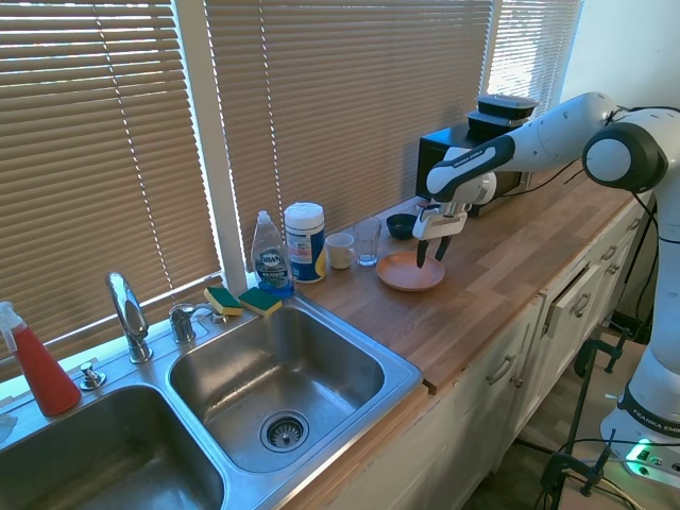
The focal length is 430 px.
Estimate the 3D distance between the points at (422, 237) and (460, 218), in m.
0.167
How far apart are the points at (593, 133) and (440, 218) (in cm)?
46.0
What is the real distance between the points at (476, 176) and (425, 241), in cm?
28.4
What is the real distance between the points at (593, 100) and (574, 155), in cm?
10.2
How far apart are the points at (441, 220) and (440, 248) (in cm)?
12.0
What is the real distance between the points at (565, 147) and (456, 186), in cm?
24.4
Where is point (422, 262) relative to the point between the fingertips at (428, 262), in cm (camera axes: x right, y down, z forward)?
-2.7, -0.1, -4.4
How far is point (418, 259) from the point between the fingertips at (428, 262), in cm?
5.3
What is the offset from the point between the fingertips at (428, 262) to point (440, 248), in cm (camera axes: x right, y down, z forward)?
3.7, -4.4, 0.9
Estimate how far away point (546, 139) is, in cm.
81.2
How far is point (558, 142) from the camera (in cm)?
79.7
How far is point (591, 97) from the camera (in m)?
0.749
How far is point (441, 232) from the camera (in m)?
1.196
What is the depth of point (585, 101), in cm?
75.0
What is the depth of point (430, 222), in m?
1.142
